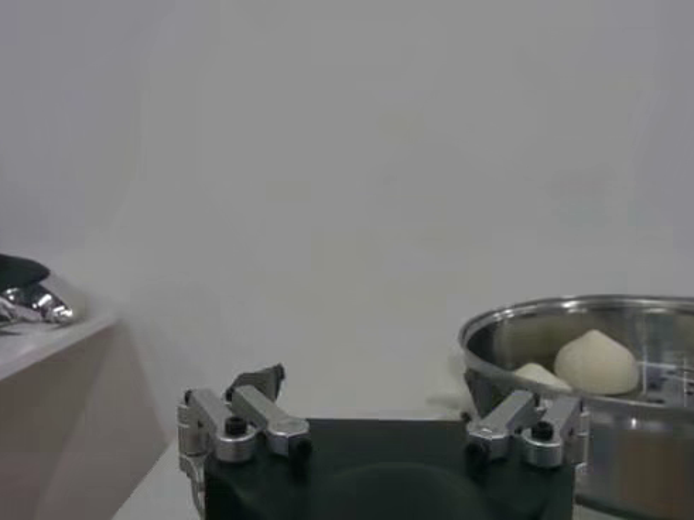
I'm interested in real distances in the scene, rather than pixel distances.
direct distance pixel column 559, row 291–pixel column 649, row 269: 0.140 meters
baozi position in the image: column 597, row 361
